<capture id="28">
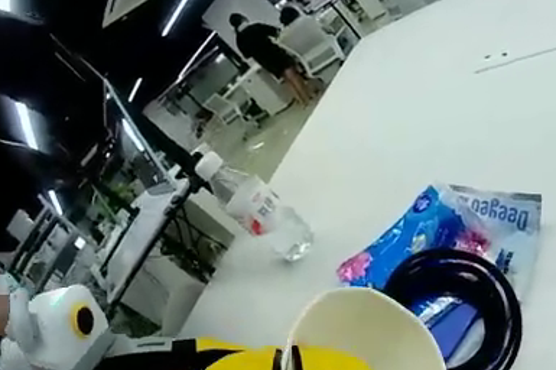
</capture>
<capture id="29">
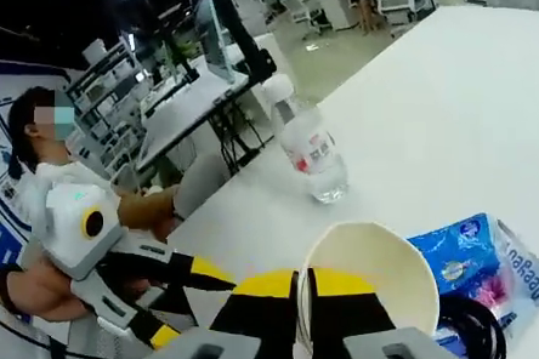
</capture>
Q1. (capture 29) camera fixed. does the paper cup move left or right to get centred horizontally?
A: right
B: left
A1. B

